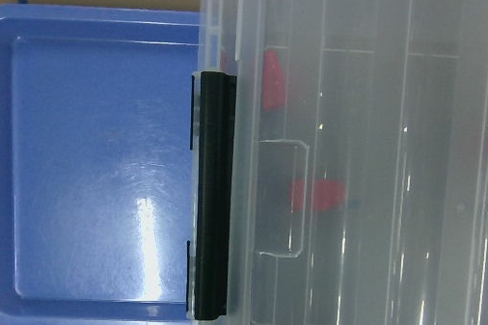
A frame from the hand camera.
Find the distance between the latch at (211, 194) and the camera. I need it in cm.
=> 31.7 cm
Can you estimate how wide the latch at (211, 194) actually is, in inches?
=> 1.1 in
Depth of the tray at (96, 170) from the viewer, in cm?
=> 48.4 cm
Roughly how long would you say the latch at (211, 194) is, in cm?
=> 17.7 cm
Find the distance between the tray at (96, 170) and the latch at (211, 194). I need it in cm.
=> 22.3 cm
